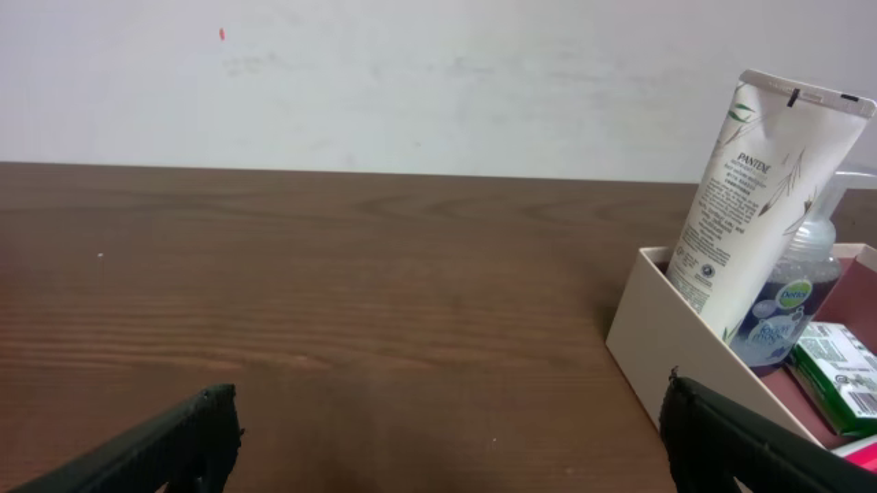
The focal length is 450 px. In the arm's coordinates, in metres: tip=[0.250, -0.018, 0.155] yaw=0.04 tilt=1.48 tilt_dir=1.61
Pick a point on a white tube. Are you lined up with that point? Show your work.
White tube: at (792, 128)
Spot straight below the gripper: below the picture
Gap right in the picture ~ 0.168 m
Gap up in the picture ~ 0.150 m
Picture right, in the arm's axes = (cos(yaw), sin(yaw)) = (cos(0.04), sin(0.04)) = (0.999, 0.040)
Picture up, in the arm's axes = (-sin(yaw), cos(yaw)) = (-0.040, 0.999)
Move = gap right * picture right + gap up * picture up = 0.168 * (0.999, 0.040) + 0.150 * (-0.040, 0.999) = (0.162, 0.157) m
New position = tip + move = (0.250, -0.018) + (0.162, 0.157) = (0.412, 0.139) m
Length of the move = sqrt(0.162**2 + 0.157**2) = 0.226 m
Lined up (within 0.02 m)? 0.226 >= 0.02, so no
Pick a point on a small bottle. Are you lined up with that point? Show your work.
Small bottle: at (805, 274)
Spot straight below the gripper: below the picture
Gap right in the picture ~ 0.236 m
Gap up in the picture ~ 0.166 m
Picture right, in the arm's axes = (cos(yaw), sin(yaw)) = (cos(0.04), sin(0.04)) = (0.999, 0.040)
Picture up, in the arm's axes = (-sin(yaw), cos(yaw)) = (-0.040, 0.999)
Move = gap right * picture right + gap up * picture up = 0.236 * (0.999, 0.040) + 0.166 * (-0.040, 0.999) = (0.229, 0.175) m
New position = tip + move = (0.250, -0.018) + (0.229, 0.175) = (0.479, 0.157) m
Length of the move = sqrt(0.229**2 + 0.175**2) = 0.288 m
Lined up (within 0.02 m)? 0.288 >= 0.02, so no
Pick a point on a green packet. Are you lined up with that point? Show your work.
Green packet: at (832, 363)
Spot straight below the gripper: below the picture
Gap right in the picture ~ 0.289 m
Gap up in the picture ~ 0.161 m
Picture right, in the arm's axes = (cos(yaw), sin(yaw)) = (cos(0.04), sin(0.04)) = (0.999, 0.040)
Picture up, in the arm's axes = (-sin(yaw), cos(yaw)) = (-0.040, 0.999)
Move = gap right * picture right + gap up * picture up = 0.289 * (0.999, 0.040) + 0.161 * (-0.040, 0.999) = (0.282, 0.172) m
New position = tip + move = (0.250, -0.018) + (0.282, 0.172) = (0.532, 0.154) m
Length of the move = sqrt(0.282**2 + 0.172**2) = 0.330 m
Lined up (within 0.02 m)? 0.330 >= 0.02, so no
